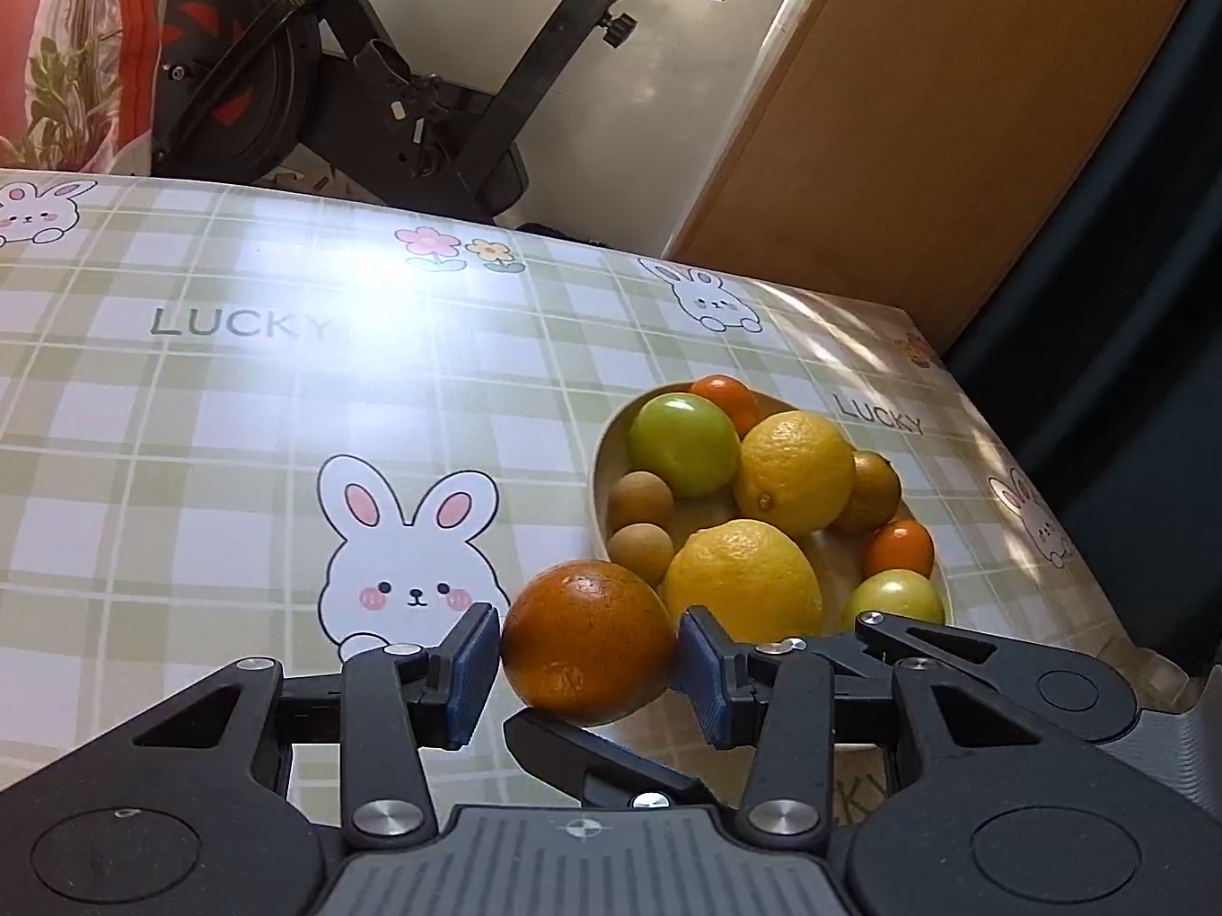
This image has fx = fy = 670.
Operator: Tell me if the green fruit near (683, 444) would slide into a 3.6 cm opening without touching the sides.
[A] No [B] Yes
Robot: [A] No
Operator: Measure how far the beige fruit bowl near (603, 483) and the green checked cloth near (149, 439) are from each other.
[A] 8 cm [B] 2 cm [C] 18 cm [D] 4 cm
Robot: [C] 18 cm
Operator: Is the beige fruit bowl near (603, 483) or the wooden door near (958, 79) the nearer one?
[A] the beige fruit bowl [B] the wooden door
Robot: [A] the beige fruit bowl
